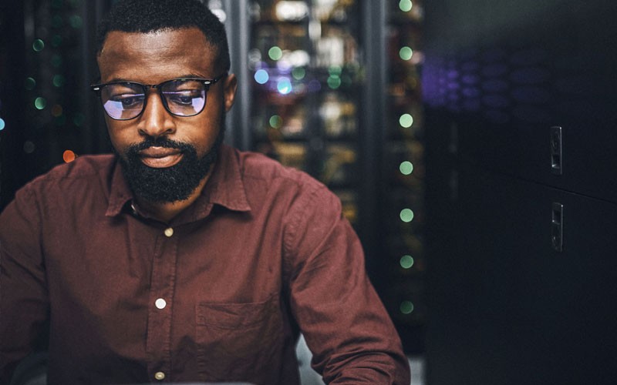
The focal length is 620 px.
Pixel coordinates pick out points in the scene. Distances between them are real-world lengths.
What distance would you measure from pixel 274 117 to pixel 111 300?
9.29 feet

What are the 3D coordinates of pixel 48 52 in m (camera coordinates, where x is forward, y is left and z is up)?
(3.44, 1.45, 0.78)

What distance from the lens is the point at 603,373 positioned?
0.88 m

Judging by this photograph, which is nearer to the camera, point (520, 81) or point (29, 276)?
point (520, 81)

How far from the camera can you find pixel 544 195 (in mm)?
1053

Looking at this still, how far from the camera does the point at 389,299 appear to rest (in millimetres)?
3934

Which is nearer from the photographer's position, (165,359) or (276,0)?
(165,359)

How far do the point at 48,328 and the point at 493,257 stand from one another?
100 centimetres

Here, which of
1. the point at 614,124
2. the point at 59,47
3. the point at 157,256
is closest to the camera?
the point at 614,124

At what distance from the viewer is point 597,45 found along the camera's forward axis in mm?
853

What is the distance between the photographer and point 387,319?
4.12 feet

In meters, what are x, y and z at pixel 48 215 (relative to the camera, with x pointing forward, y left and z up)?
(1.35, 0.57, -0.05)

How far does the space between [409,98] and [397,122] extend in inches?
6.4

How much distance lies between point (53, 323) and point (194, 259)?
0.35 m

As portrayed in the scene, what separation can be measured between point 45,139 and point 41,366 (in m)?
2.31

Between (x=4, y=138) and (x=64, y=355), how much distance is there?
487mm

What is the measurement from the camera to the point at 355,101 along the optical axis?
3.95 metres

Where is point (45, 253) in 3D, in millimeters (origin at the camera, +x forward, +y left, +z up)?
(1334, 568, -133)

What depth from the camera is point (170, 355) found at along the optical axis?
1257 millimetres

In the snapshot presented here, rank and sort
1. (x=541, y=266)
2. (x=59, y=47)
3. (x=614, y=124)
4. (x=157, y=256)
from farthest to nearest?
(x=59, y=47), (x=157, y=256), (x=541, y=266), (x=614, y=124)

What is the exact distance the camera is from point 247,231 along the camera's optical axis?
4.33 feet

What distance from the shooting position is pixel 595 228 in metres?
0.89

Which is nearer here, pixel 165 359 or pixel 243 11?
pixel 165 359
